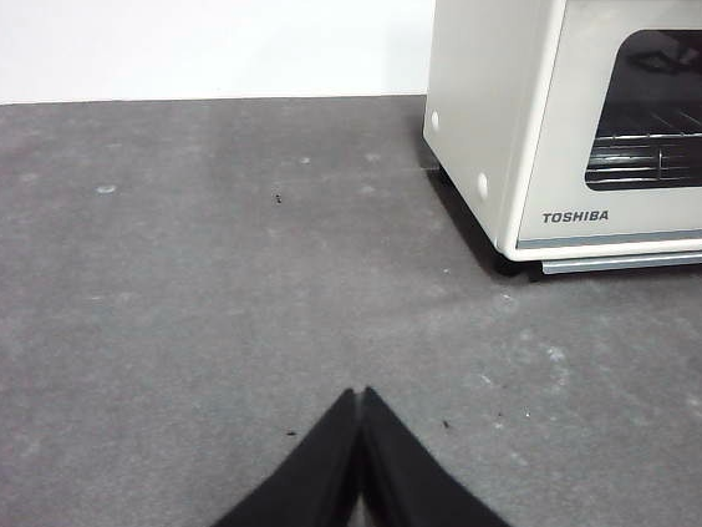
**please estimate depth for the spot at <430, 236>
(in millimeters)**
427 mm

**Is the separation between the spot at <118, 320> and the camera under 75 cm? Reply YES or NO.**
YES

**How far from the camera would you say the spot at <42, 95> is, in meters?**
0.668 m

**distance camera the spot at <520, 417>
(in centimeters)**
27.8 cm

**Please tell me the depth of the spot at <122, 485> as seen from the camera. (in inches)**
9.6 in

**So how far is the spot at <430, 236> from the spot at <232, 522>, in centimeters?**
36.4 cm

